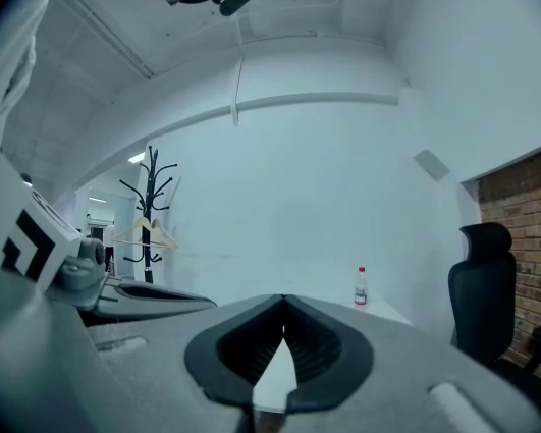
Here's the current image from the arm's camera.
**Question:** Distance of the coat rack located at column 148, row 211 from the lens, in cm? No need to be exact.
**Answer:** 86 cm, roughly.

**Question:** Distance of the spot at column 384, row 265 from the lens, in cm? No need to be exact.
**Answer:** 73 cm, roughly.

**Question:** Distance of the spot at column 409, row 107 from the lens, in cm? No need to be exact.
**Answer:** 71 cm, roughly.

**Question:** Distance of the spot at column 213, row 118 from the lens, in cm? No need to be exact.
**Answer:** 114 cm, roughly.

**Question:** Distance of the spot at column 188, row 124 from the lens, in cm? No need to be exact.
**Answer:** 120 cm, roughly.

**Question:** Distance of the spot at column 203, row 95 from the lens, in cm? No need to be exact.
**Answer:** 115 cm, roughly.

